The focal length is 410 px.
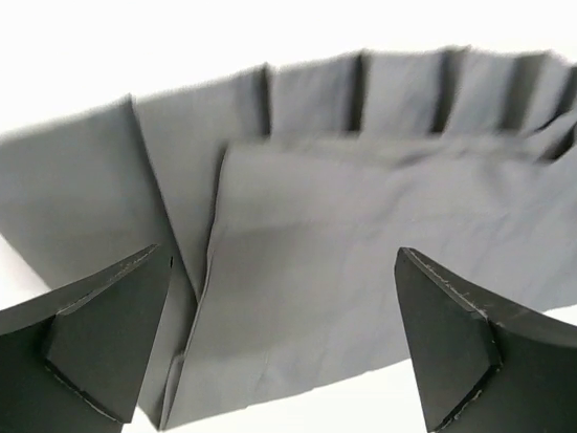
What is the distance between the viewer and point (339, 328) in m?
0.299

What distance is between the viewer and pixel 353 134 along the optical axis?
0.251 m

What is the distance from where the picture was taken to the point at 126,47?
0.619 ft

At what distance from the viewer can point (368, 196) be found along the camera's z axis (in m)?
0.271

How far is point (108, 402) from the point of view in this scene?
104mm

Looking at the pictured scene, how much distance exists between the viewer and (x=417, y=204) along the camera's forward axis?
29.0 centimetres

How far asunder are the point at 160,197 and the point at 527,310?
0.587 ft

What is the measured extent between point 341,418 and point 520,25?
0.321 metres

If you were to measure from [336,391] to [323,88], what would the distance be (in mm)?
227

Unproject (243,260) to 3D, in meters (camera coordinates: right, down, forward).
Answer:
(-0.027, 0.026, 0.249)

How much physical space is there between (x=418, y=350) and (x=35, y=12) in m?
0.198

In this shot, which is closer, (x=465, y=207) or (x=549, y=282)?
(x=465, y=207)

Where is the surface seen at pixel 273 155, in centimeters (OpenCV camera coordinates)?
(-0.8, -3.5, 23.5)

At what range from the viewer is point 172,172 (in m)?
0.214

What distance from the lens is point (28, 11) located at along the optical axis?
0.170 metres

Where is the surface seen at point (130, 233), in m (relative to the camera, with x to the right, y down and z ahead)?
(-0.083, 0.009, 0.218)

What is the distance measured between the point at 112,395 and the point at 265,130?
0.515ft

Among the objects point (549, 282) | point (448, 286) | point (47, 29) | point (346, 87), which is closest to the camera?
point (448, 286)

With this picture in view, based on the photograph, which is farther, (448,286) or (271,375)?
(271,375)

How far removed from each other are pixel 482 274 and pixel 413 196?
4.48 inches

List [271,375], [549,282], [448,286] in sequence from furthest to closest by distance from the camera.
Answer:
[549,282], [271,375], [448,286]

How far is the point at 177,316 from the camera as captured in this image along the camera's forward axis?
0.244 m
